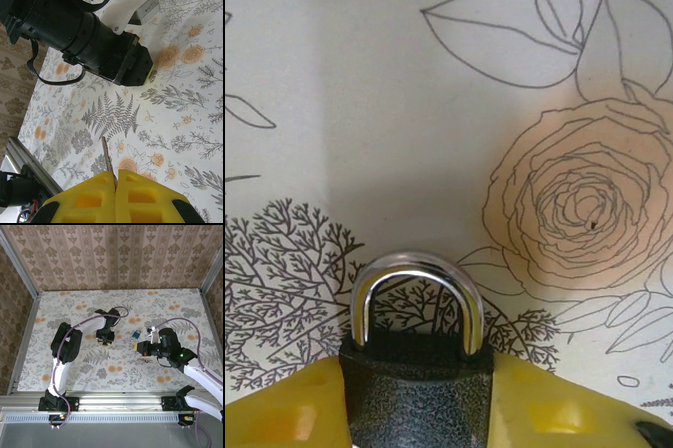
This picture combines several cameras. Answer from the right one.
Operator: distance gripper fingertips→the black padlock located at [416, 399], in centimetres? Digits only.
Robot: 1.2
